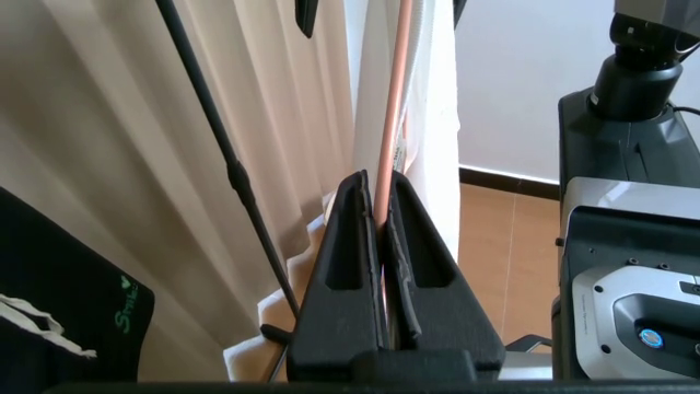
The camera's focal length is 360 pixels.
Tell me if the spot at pixel (269, 187) is farther away than the spot at pixel (16, 286).
Options: No | Yes
Yes
I need the actual distance from the spot at pixel (593, 203) to the spot at pixel (24, 32), not the on-screen one.
Options: 123.0 centimetres | 199.9 centimetres | 75.7 centimetres
75.7 centimetres
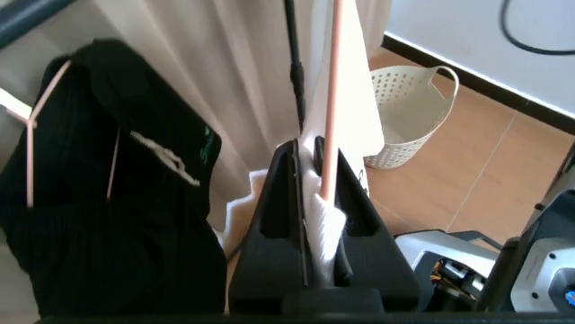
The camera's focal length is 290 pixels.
Tell me if the spot at pixel (468, 211) is farther away than the spot at pixel (227, 54).
Options: No | Yes
Yes
I need the actual distance from the spot at pixel (526, 86) to the spot at pixel (468, 211), not the on-screen one.
Options: 29.3 centimetres | 131.0 centimetres | 62.0 centimetres
62.0 centimetres
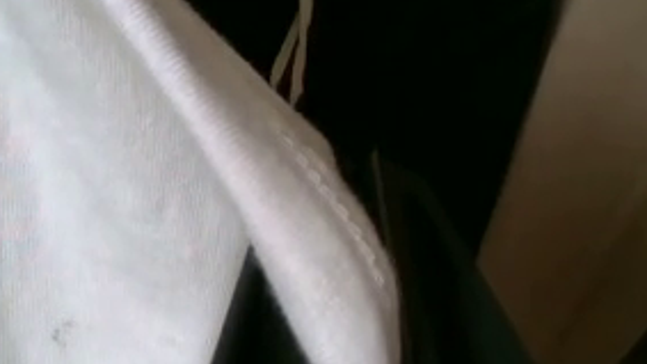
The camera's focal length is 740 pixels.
Tell me if the spot at pixel (3, 159) is farther away than the spot at pixel (618, 259).
Options: No | Yes
No
I need the actual distance from the spot at pixel (627, 188) to the spot at pixel (3, 159), not the on-screen one.
Options: 27.0 centimetres | 55.9 centimetres
55.9 centimetres
